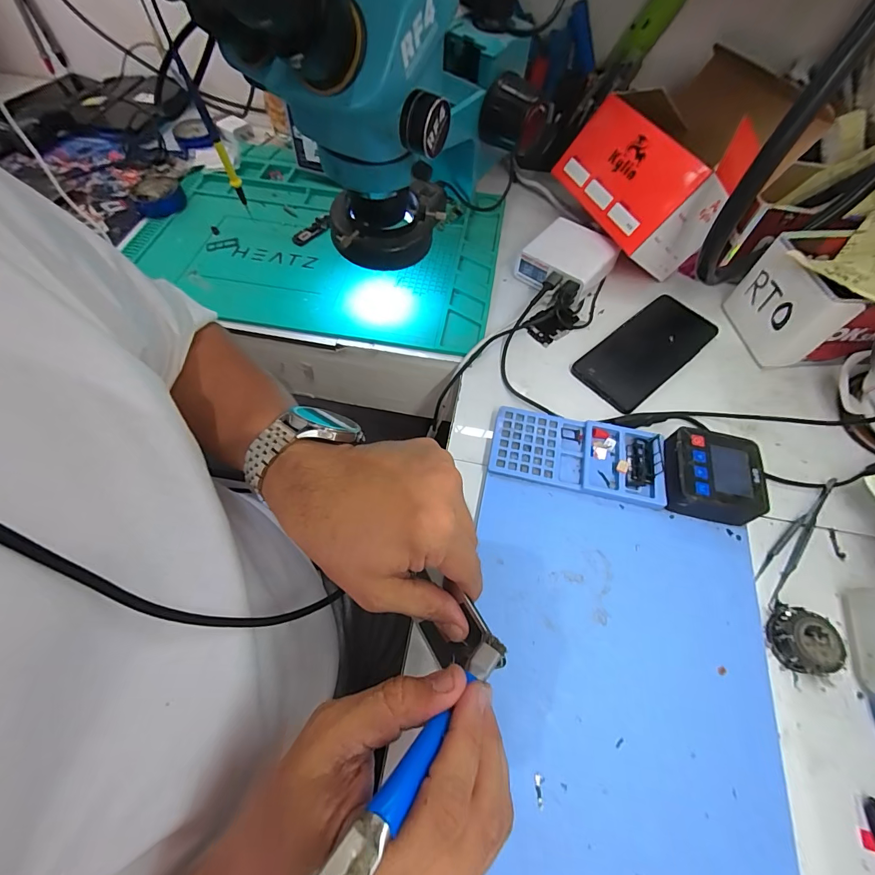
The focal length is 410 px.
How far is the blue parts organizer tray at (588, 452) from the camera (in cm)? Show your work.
Opposite edges: (491, 440), (663, 475)
True size ~ 15.8 cm
Apparent size = sqrt((663 - 491)**2 + (475 - 440)**2) = 176 px
Depth = focal length * true size / apparent size = 410 * 15.8 / 176 = 36.8 cm
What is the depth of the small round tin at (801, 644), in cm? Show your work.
Opposite edges: (766, 640), (842, 640)
True size ~ 5.6 cm
Apparent size = 842 - 766 = 76 px
Depth = focal length * true size / apparent size = 410 * 5.6 / 76 = 30.2 cm
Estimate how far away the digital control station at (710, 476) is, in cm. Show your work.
Opposite edges: (664, 477), (765, 477)
True size ~ 8.7 cm
Apparent size = 765 - 664 = 101 px
Depth = focal length * true size / apparent size = 410 * 8.7 / 101 = 35.3 cm
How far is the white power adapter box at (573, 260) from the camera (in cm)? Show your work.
Opposite edges: (528, 243), (605, 277)
True size ~ 9.9 cm
Apparent size = sqrt((605 - 528)**2 + (277 - 243)**2) = 84 px
Depth = focal length * true size / apparent size = 410 * 9.9 / 84 = 48.3 cm
